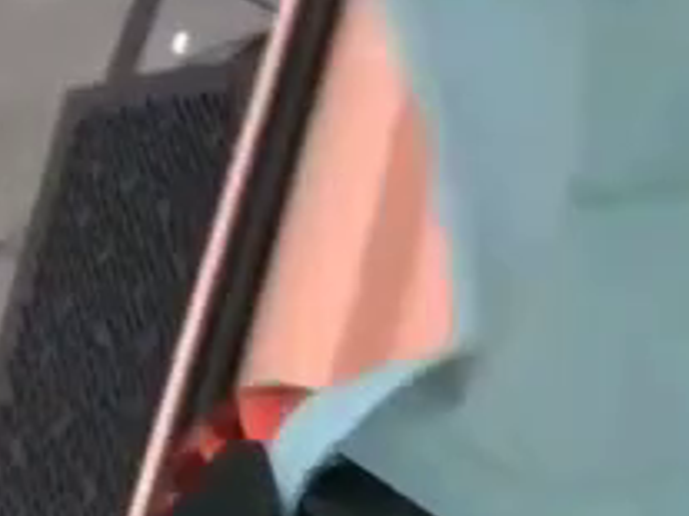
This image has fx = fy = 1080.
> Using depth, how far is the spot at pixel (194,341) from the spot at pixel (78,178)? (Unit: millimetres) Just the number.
491
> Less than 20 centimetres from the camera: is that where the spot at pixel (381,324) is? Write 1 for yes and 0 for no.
0
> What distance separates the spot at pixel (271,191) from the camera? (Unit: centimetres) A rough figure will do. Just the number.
60
